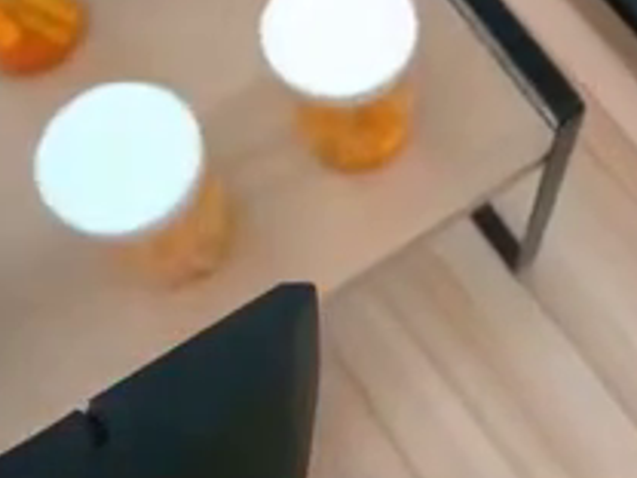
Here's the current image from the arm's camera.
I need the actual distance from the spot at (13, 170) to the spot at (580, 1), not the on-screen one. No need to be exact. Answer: 12 inches.
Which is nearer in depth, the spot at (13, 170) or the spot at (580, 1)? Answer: The spot at (13, 170).
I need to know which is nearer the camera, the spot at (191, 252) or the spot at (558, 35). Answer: The spot at (191, 252).
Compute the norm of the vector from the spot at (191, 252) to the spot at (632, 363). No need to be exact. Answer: 10 inches.
